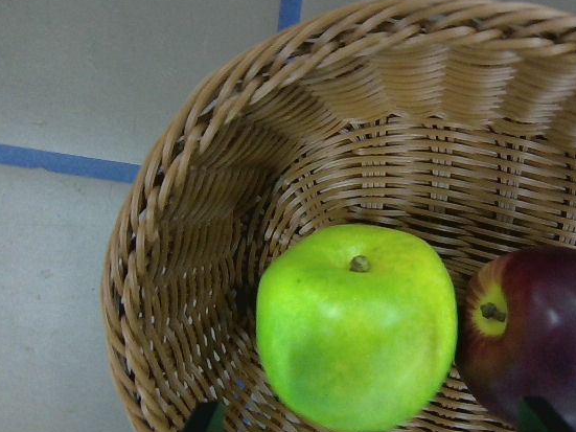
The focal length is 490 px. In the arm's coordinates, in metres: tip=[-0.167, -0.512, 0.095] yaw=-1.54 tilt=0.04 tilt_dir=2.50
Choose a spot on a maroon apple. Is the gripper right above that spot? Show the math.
Maroon apple: at (560, 326)
Spot straight below the gripper: (359, 322)
Error right in the picture ≈ 0.075 m
Error up in the picture ≈ 0.018 m
Picture right, in the arm's axes = (cos(yaw), sin(yaw)) = (cos(-1.54), sin(-1.54)) = (0.031, -1.000)
Picture up, in the arm's axes = (-sin(yaw), cos(yaw)) = (1.000, 0.031)
Move = error right × picture right + error up × picture up = 0.075 × (0.031, -1.000) + 0.018 × (1.000, 0.031) = (0.020, -0.074) m
Goal = tip + move = (-0.167, -0.512) + (0.020, -0.074) = (-0.147, -0.586) m
Distance to move = √(0.020² + (-0.074)²) = 0.077 m
Lined up (within 0.02 m)? 0.077 ≥ 0.02, so no
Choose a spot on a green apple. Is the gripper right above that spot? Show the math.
Green apple: at (330, 371)
Spot straight below the gripper: (359, 322)
Error right in the picture ≈ -0.013 m
Error up in the picture ≈ 0.004 m
Picture right, in the arm's axes = (cos(yaw), sin(yaw)) = (cos(-1.54), sin(-1.54)) = (0.031, -1.000)
Picture up, in the arm's axes = (-sin(yaw), cos(yaw)) = (1.000, 0.031)
Move = error right × picture right + error up × picture up = -0.013 × (0.031, -1.000) + 0.004 × (1.000, 0.031) = (0.004, 0.013) m
Goal = tip + move = (-0.167, -0.512) + (0.004, 0.013) = (-0.163, -0.499) m
Distance to move = √(0.004² + 0.013²) = 0.014 m
Lined up (within 0.02 m)? 0.014 < 0.02, so yes
